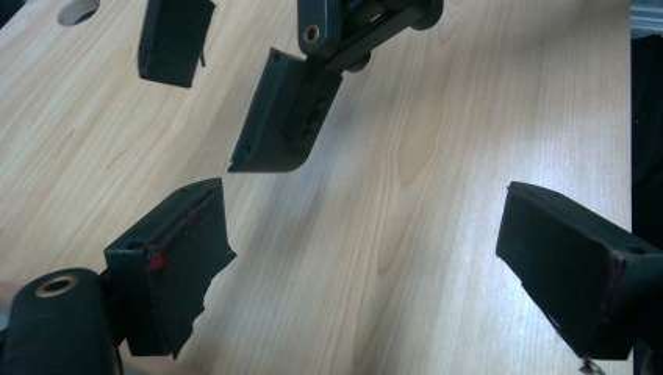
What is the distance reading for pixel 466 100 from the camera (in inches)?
9.43

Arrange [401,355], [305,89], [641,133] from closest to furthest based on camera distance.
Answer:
[305,89]
[401,355]
[641,133]

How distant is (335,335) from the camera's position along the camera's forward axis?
186 millimetres

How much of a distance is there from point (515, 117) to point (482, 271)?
10.9 centimetres

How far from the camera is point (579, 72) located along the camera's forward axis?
236 mm

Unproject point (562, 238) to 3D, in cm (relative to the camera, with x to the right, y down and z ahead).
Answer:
(5.1, 1.1, 7.4)

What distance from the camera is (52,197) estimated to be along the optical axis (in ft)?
0.854

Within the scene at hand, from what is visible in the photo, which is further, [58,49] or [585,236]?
[58,49]

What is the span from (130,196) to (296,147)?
0.199 metres

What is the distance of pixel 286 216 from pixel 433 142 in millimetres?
110

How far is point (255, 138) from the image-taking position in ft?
0.313

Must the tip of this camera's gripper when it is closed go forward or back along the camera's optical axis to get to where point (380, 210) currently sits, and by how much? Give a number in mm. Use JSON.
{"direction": "forward", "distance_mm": 101}

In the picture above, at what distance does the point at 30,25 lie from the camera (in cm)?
37.1

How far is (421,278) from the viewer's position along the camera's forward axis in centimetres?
19.1

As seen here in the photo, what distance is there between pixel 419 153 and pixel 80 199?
25.3 centimetres

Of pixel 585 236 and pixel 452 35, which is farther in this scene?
pixel 452 35

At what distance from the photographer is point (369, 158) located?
0.756 ft

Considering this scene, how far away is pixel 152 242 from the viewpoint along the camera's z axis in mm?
65

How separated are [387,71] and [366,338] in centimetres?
19.1

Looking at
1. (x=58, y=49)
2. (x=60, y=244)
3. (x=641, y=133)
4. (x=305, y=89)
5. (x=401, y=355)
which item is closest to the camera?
(x=305, y=89)

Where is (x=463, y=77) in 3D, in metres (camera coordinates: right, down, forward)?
(0.099, -0.081, 0.249)

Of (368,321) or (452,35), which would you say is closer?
(368,321)

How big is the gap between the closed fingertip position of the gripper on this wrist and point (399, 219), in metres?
0.102

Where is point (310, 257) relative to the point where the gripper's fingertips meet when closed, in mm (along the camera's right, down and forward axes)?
(-23, 36, 95)

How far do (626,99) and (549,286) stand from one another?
220 millimetres

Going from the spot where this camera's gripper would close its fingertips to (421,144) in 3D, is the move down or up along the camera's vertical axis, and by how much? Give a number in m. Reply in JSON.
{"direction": "up", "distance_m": 0.036}

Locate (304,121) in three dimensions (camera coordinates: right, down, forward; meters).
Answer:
(-0.007, -0.019, 0.097)
